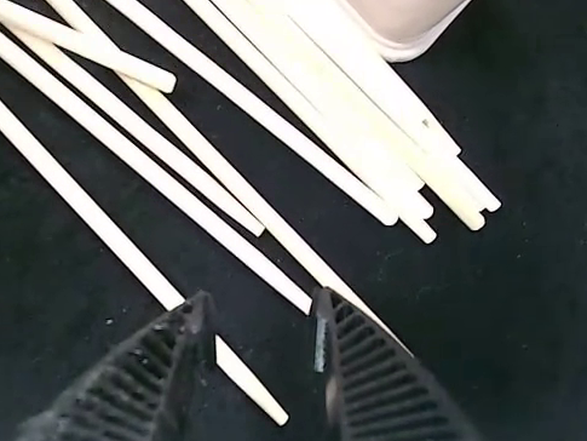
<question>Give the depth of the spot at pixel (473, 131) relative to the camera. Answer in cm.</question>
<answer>19.9</answer>
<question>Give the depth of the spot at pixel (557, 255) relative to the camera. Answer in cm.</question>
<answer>20.0</answer>
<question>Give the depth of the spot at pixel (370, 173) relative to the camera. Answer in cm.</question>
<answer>18.3</answer>
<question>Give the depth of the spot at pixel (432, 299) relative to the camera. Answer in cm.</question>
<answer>18.4</answer>
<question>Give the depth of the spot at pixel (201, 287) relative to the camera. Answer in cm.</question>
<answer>16.4</answer>
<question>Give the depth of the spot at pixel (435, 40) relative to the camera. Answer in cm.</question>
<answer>20.0</answer>
